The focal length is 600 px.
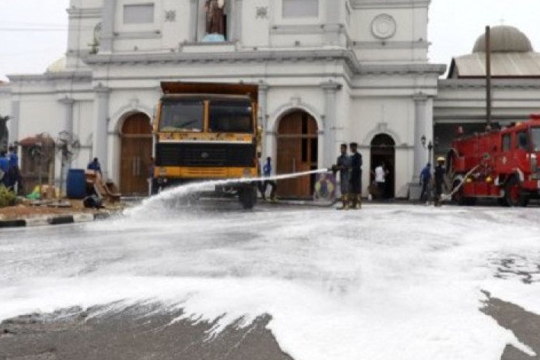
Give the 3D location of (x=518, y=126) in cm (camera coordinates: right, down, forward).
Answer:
(754, -161, 1761)

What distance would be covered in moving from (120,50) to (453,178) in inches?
660

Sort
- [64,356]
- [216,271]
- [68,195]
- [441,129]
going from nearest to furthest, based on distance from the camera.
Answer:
1. [64,356]
2. [216,271]
3. [68,195]
4. [441,129]

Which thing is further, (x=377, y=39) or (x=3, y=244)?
(x=377, y=39)

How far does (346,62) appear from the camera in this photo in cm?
2701

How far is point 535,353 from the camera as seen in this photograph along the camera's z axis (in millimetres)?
3403

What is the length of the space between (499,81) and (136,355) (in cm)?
3097

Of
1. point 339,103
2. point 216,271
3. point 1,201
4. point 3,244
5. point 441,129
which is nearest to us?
point 216,271

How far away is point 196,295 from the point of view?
16.2 feet

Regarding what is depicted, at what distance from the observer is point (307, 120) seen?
2735cm

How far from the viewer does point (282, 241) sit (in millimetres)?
8370

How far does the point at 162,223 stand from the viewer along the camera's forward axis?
11.6 m

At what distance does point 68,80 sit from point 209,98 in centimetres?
1843

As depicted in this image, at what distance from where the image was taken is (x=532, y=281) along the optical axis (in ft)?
17.9

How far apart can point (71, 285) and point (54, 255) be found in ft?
6.82

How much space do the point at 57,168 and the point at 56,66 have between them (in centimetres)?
1006

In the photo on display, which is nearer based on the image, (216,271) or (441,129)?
(216,271)

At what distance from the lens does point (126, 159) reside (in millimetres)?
28918

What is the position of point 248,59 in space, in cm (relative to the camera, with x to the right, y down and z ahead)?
(-96, -547, 2719)

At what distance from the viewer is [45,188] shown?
24135 mm

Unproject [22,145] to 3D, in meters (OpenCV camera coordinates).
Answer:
(-11.32, -1.64, 29.03)

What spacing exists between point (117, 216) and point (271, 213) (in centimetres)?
354

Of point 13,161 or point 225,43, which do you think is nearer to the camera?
point 13,161
